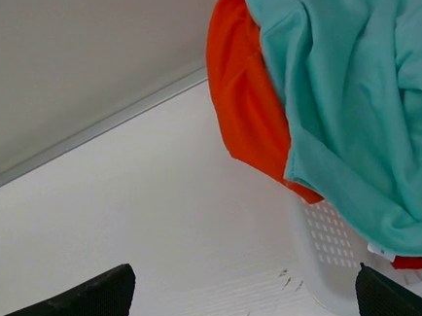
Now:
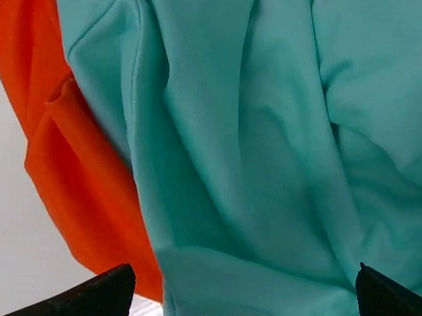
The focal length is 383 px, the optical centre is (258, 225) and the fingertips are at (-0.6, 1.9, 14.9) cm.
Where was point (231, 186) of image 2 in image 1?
[334, 112]
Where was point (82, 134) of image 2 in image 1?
[260, 77]
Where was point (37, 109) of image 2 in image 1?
[231, 74]
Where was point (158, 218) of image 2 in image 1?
[295, 111]
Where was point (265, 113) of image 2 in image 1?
[360, 86]
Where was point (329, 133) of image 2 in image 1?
[397, 96]
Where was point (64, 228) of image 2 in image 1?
[231, 140]
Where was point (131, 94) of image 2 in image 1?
[293, 53]
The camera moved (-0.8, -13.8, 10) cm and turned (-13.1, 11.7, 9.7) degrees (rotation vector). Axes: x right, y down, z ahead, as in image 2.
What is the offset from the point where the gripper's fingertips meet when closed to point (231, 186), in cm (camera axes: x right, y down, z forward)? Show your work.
In image 1: (334, 112)
Lens distortion: small
Corrected for the turn = (334, 112) rotated by (13.1, -11.7, -9.7) degrees = (229, 5)
Disparity in y = 5 - 186 = -181 px
Pixels from centre = 5 - 225 = -220 px
Depth = (focal length * move down - pixels from centre * move ahead) / disparity = (383 * (-13.8) - (-220) * 10) / (-181) = (-5285.4 - (-2200)) / (-181) = -3085.4 / (-181) = 17.0 cm
Right of the camera = (x - centre x) * depth / focal length = (231 - 258) * 17.0 / 383 = -1.2 cm
Down from the camera = (y - centre y) * depth / focal length = (186 - 225) * 17.0 / 383 = -1.7 cm
Offset = (right, down, depth) - fingertips = (-1.2, -1.7, 17.0) - (-0.6, 1.9, 14.9) = (-0.6, -3.6, 2.1) cm
If I closed now, would that point be between the fingertips? no
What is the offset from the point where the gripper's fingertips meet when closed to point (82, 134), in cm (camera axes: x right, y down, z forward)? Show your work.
In image 1: (260, 77)
Lens distortion: small
Corrected for the turn = (260, 77) rotated by (13.1, -11.7, -9.7) degrees = (138, -32)
Disparity in y = -32 - 134 = -166 px
Pixels from centre = -32 - 225 = -257 px
Depth = (focal length * move down - pixels from centre * move ahead) / disparity = (383 * (-13.8) - (-257) * 10) / (-166) = (-5285.4 - (-2570)) / (-166) = -2715.4 / (-166) = 16.4 cm
Right of the camera = (x - centre x) * depth / focal length = (82 - 258) * 16.4 / 383 = -7.5 cm
Down from the camera = (y - centre y) * depth / focal length = (134 - 225) * 16.4 / 383 = -3.9 cm
Offset = (right, down, depth) - fingertips = (-7.5, -3.9, 16.4) - (-0.6, 1.9, 14.9) = (-6.9, -5.8, 1.5) cm
If I closed now, would that point be between the fingertips? no
